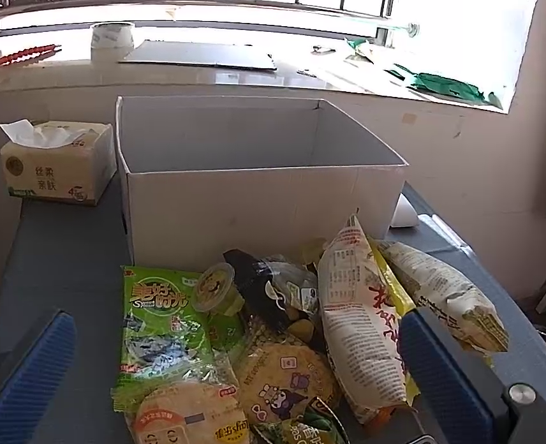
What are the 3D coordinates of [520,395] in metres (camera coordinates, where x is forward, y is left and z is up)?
(0.068, -0.055, -0.039)

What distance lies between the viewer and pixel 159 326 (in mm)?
296

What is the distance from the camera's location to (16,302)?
31.6cm

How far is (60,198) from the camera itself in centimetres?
44.7

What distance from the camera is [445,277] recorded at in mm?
312

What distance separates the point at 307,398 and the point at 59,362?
0.723ft

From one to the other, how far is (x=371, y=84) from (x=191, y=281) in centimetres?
52.4

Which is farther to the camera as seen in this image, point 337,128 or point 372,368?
point 337,128

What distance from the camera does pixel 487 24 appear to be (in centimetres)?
72.6

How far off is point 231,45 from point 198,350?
69.5 centimetres

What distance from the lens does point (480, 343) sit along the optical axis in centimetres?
27.9

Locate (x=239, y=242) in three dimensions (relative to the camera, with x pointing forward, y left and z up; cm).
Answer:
(38.4, 3.3, -2.0)

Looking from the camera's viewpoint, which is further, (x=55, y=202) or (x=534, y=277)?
(x=534, y=277)

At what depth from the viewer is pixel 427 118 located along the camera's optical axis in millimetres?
678

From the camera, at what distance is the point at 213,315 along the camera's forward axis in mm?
313

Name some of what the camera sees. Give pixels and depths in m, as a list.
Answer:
- green seaweed bag [162, 330]: 0.294 m
- round cracker pack [194, 435]: 0.223 m
- empty white box [248, 177]: 0.342 m
- grey table [57, 266]: 0.367 m
- tissue box [57, 161]: 0.417 m

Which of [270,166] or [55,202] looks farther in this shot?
[270,166]

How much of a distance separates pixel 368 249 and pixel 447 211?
62.4cm
